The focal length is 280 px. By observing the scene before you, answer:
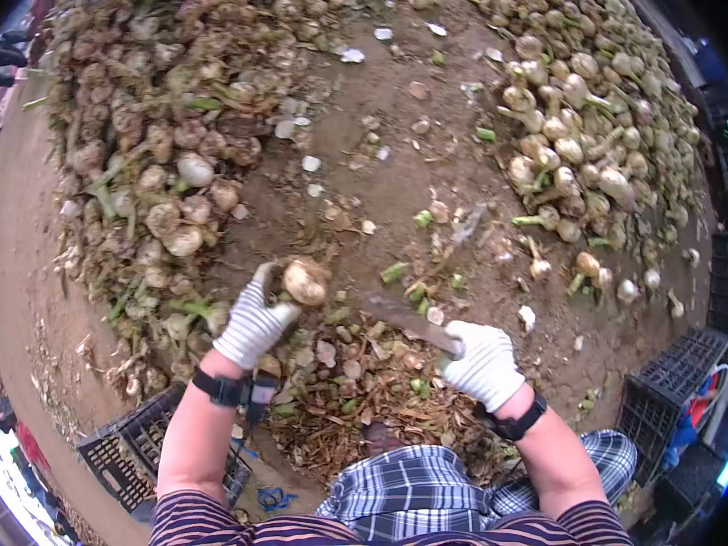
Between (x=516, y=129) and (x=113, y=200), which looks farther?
(x=516, y=129)

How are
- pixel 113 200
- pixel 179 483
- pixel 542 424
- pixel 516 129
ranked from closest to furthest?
1. pixel 179 483
2. pixel 542 424
3. pixel 113 200
4. pixel 516 129

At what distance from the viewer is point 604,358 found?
0.451 metres

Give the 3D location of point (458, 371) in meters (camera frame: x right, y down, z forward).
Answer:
(0.105, 0.108, 0.285)

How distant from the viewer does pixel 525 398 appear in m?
0.257

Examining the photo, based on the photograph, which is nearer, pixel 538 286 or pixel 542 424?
pixel 542 424

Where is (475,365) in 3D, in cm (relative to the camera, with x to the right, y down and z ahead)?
(12.4, 10.0, 28.0)

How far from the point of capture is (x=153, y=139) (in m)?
0.277

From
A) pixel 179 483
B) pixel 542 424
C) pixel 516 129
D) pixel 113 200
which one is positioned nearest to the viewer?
pixel 179 483

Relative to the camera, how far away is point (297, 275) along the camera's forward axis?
315 mm

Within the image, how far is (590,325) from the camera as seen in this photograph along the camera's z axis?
0.457 m

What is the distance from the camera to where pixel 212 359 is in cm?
27.3

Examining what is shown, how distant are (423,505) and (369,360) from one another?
31.0 centimetres

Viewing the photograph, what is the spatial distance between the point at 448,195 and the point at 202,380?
45.2 centimetres

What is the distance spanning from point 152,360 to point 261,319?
502 millimetres

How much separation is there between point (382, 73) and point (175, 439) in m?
0.646

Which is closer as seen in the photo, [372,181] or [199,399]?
[199,399]

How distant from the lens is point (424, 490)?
0.167m

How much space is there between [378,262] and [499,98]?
1.291ft

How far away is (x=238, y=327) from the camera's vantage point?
0.964 ft

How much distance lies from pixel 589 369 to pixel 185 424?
745 millimetres

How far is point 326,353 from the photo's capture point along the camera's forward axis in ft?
1.529

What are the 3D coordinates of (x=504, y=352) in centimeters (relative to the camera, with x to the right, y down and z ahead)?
(16.5, 9.1, 28.9)
